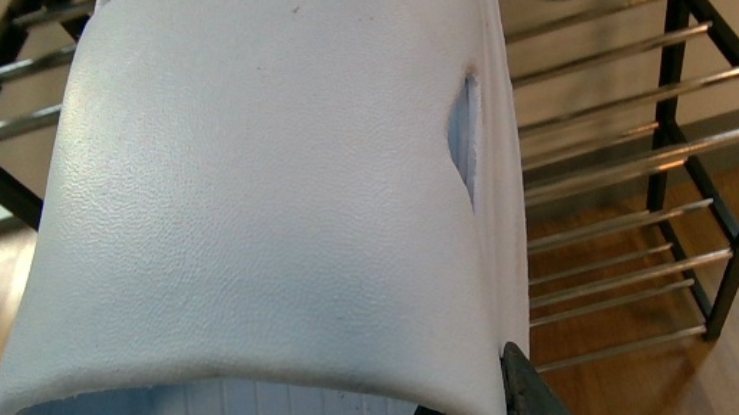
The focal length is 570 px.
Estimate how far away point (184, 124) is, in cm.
8.5
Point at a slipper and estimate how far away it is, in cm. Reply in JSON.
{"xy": [280, 263], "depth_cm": 7.1}
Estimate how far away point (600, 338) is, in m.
0.694
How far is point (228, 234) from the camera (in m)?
0.074
